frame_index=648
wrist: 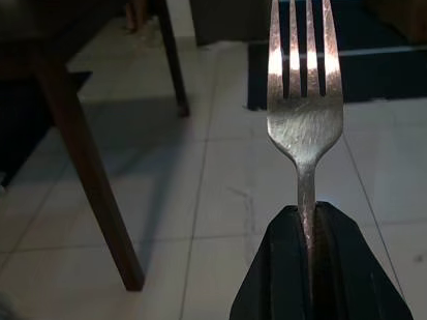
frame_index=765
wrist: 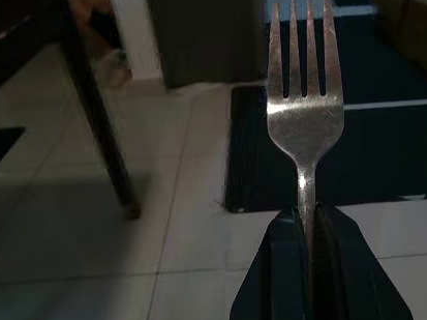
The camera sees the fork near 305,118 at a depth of 12.0cm.
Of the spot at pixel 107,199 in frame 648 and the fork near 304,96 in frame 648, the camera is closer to the fork near 304,96 in frame 648.
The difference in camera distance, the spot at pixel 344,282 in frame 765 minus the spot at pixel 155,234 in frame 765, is -112.0cm.
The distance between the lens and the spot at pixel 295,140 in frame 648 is 11.8cm.
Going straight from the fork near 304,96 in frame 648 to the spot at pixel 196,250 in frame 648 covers 110.4cm.
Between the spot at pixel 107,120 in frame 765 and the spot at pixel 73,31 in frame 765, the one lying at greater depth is the spot at pixel 107,120 in frame 765.
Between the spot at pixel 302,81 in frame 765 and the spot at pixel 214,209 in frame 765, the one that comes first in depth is the spot at pixel 302,81 in frame 765.
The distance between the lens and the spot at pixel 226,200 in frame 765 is 125.9cm.
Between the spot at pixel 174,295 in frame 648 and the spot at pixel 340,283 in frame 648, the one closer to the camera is the spot at pixel 340,283 in frame 648.
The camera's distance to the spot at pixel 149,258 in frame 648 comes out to 119.8cm.
